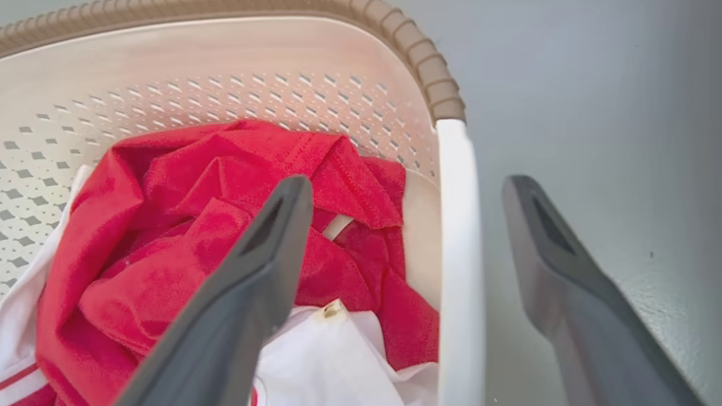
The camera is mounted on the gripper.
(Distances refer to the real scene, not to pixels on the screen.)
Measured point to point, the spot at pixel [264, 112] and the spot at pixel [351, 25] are 7.9 cm apart.
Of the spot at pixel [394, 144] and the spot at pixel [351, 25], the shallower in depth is the spot at pixel [351, 25].
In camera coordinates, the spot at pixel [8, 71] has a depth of 23.2 cm.
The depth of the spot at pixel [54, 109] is 25.3 cm.
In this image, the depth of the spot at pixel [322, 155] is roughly 22.8 cm.
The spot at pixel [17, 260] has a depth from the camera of 27.9 cm.
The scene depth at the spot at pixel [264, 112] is 23.4 cm.
